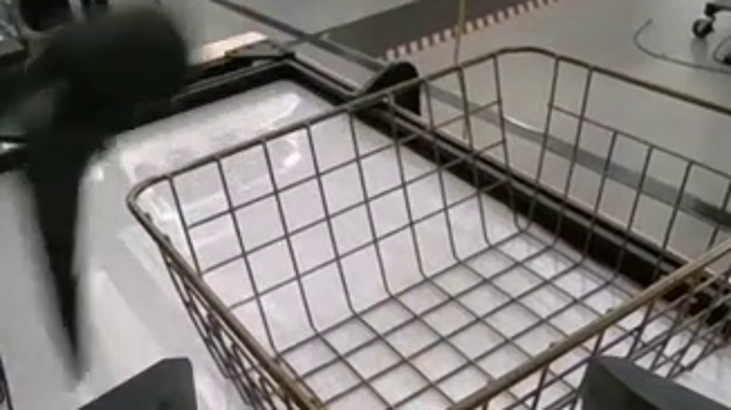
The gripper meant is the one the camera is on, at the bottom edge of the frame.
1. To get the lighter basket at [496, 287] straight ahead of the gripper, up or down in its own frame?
down
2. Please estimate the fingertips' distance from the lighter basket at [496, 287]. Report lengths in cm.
39
